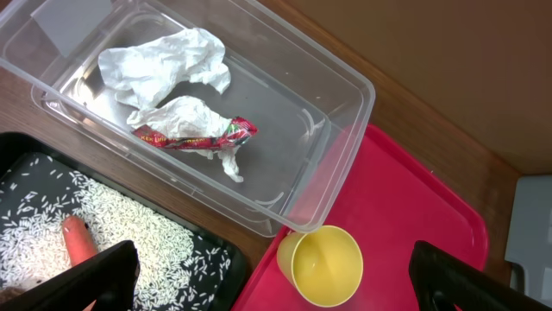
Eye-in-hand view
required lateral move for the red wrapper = Left.
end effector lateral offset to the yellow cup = Right 5.2 centimeters.
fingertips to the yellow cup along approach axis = 16.1 centimeters.
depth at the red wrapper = 30.3 centimeters.
